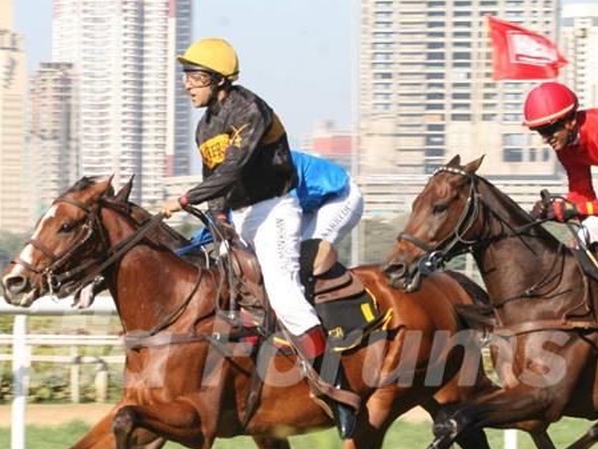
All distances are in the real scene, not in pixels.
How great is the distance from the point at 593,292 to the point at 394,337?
1067 mm

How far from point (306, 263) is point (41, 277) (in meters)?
1.51

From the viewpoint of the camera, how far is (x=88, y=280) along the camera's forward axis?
11.9 meters

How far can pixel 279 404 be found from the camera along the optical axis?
12052mm

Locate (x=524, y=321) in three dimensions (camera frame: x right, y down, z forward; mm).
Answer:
(944, 408, 12081)

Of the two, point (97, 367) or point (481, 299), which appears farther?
point (97, 367)

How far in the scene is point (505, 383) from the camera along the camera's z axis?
39.3 feet

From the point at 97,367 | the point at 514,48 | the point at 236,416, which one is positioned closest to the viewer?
the point at 236,416

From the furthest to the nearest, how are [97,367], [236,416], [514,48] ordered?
[514,48] → [97,367] → [236,416]

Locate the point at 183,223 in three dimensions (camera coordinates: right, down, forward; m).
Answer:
(-0.84, -0.01, 20.75)

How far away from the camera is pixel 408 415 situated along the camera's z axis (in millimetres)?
23701

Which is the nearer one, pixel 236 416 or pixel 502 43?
pixel 236 416

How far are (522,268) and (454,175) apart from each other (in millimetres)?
490

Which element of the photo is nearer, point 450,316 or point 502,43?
point 450,316

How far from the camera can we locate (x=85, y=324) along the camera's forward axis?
2386 cm

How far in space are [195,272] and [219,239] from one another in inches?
8.4

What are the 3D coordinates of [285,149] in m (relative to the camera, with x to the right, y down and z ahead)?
(-0.06, -0.32, 12.48)

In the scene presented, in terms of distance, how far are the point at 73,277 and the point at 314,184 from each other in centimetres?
215

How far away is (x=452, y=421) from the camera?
37.4 ft

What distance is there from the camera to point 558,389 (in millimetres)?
11777

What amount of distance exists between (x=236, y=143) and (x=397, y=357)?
152 cm

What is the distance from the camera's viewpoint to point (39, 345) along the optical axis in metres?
28.7

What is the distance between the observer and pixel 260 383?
1193cm
